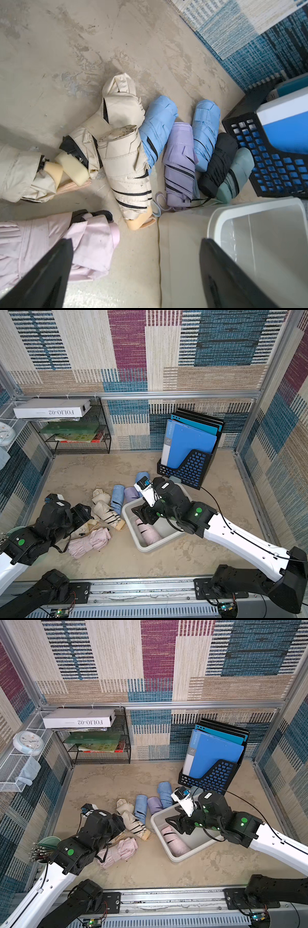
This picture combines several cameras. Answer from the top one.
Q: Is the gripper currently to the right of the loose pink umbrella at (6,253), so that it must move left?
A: Yes
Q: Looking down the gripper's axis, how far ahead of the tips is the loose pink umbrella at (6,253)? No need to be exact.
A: Roughly 0.05 metres
